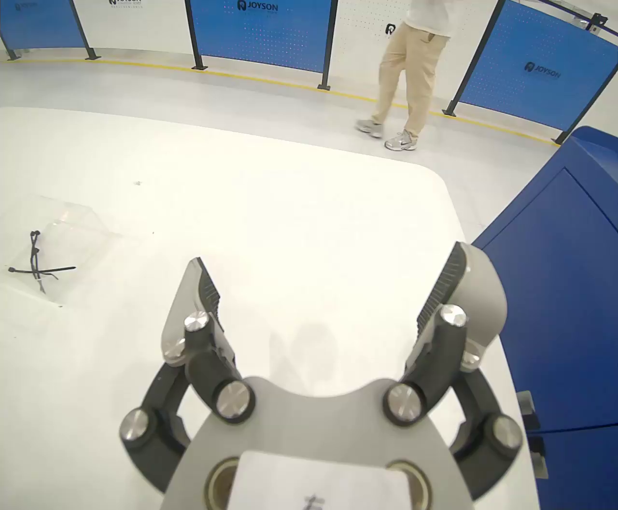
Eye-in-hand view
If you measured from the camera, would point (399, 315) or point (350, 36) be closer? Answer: point (399, 315)
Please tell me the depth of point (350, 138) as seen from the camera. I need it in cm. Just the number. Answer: 192.7
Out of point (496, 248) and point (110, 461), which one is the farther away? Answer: point (496, 248)
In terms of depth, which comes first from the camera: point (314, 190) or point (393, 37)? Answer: point (314, 190)
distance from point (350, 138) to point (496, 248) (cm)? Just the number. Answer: 179.1
